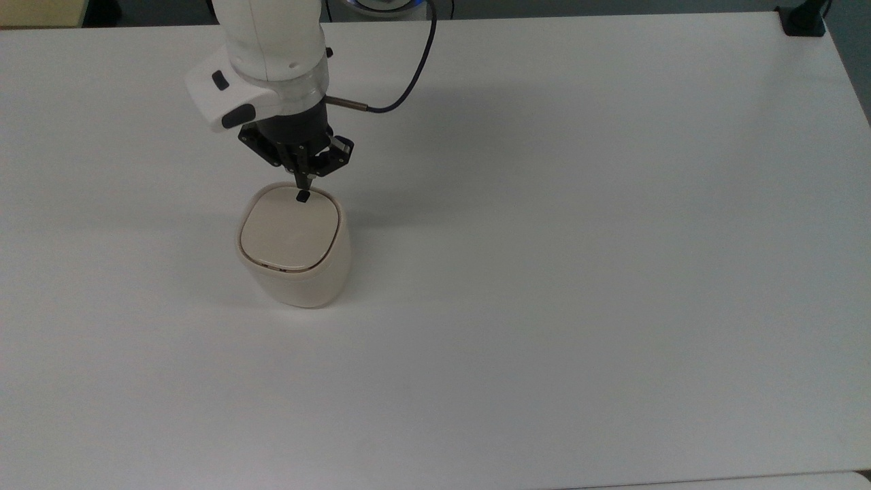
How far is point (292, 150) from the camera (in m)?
0.674
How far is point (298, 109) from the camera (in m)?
0.568
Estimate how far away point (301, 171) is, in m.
0.705
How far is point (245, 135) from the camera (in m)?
0.666
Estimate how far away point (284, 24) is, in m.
0.477
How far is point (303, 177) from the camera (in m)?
0.719
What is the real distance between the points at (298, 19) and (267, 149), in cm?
23.3
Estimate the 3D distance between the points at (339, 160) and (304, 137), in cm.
6.2
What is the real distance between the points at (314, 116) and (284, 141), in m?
0.042
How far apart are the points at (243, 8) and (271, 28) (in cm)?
2.5
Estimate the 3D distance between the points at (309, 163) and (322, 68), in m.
0.158
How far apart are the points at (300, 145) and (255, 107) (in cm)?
10.5
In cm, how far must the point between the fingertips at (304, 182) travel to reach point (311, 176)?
2.9
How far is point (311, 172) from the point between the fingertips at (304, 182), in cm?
4.0
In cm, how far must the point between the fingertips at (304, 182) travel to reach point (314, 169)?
5.7
